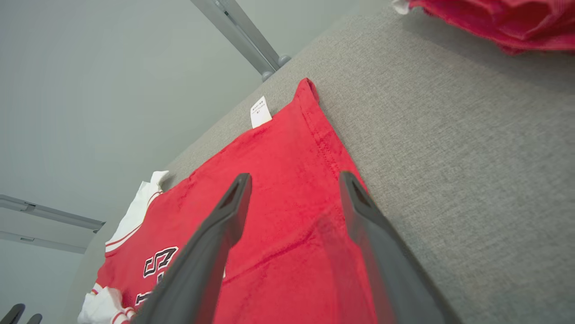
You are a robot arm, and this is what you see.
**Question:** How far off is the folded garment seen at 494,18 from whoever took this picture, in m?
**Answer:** Roughly 0.116 meters from the viewpoint.

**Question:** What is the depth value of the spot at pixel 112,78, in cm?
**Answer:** The camera is 49.1 centimeters from the spot at pixel 112,78.

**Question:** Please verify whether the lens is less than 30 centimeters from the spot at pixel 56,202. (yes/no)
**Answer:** no

